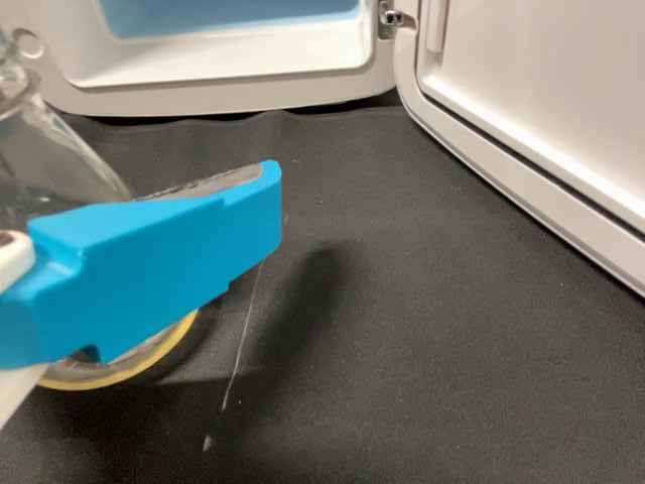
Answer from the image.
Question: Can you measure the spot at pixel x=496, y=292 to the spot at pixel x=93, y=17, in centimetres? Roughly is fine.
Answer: About 35 cm apart.

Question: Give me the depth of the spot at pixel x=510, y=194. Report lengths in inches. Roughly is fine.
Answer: The spot at pixel x=510, y=194 sits about 9 in away.

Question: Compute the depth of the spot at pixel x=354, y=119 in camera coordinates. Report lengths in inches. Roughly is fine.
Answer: Somewhere near 12 in.

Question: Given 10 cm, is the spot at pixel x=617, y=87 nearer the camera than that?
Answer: No.

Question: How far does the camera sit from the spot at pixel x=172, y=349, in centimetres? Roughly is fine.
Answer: The camera is 18 cm from the spot at pixel x=172, y=349.

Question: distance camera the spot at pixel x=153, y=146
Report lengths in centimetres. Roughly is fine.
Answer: 31 cm, roughly.

